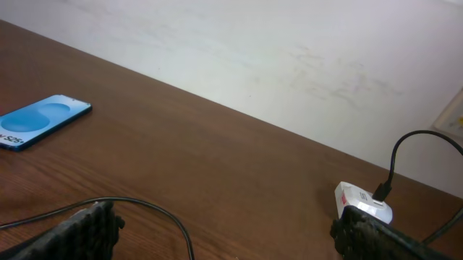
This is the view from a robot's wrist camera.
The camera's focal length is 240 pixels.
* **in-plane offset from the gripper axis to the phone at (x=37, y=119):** 11.8 inches left, 2.6 inches down
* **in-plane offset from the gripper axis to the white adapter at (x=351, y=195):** 7.1 inches right, 6.4 inches down
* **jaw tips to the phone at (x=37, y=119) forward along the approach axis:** 10.3 inches
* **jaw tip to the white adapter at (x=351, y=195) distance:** 12.6 inches
